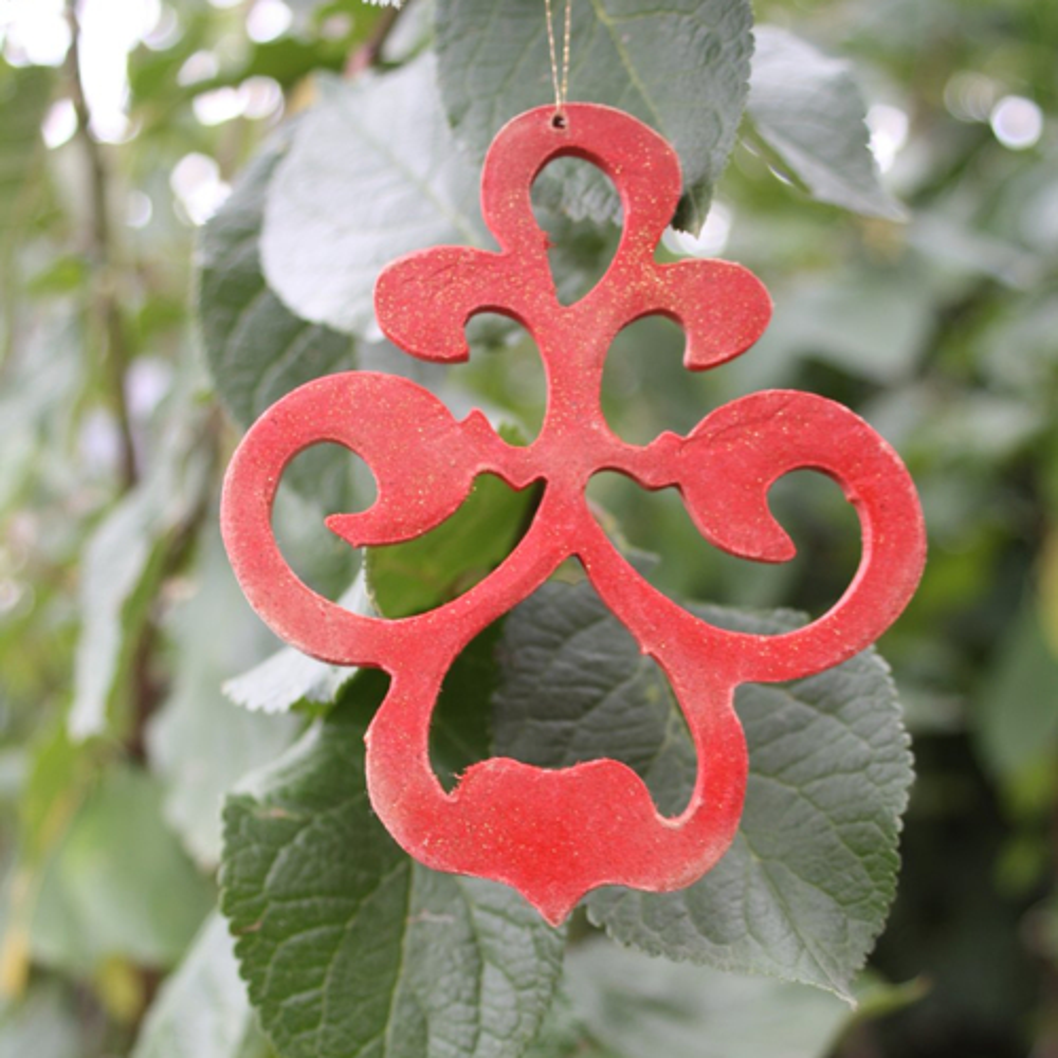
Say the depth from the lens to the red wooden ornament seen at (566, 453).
approx. 23.2 centimeters

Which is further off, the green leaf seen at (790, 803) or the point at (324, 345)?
the point at (324, 345)

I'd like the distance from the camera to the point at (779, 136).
approx. 29.2 centimeters

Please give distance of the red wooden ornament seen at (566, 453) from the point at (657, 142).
approx. 4.3 centimeters

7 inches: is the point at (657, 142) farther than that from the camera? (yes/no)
yes

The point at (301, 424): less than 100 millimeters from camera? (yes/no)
no

